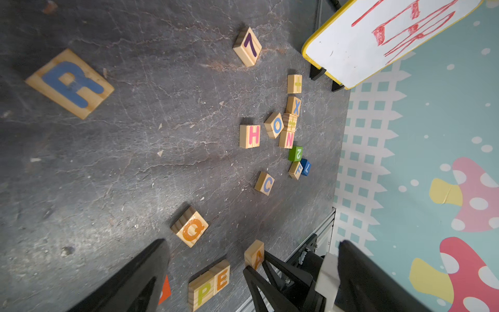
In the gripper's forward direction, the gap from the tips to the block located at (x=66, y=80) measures 2.1 in.
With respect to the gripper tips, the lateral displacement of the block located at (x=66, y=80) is 4.5 in to the left.
